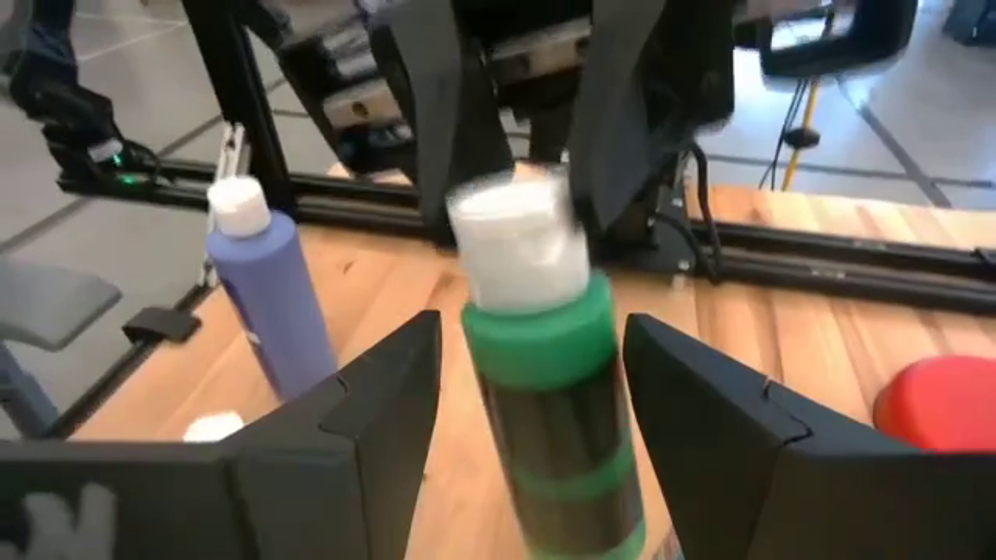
1. In pixel coordinates where y counts downward from the top row, which of the green paint bottle at x=537, y=311 or the white cap at x=237, y=201 has the smaller y value?
The white cap.
2. Which way could the white cap at x=237, y=201 slide in the image and risk hitting the green paint bottle at x=537, y=311, left or right?
Right.
3. Suppose I rotate this shot 90° counterclockwise to make it portrait. Will the green paint bottle at x=537, y=311 sit higher or lower in the frame than the purple bottle at x=254, y=243?
Higher.
4. Printing this photo line by line beginning at the top, would the white cap at x=237, y=201 start printing later than the green paint bottle at x=537, y=311?
No.
5. To tow the white cap at x=237, y=201 closer to the centre of the photo, which side of it should the rope be tied to, left or right?
Right.
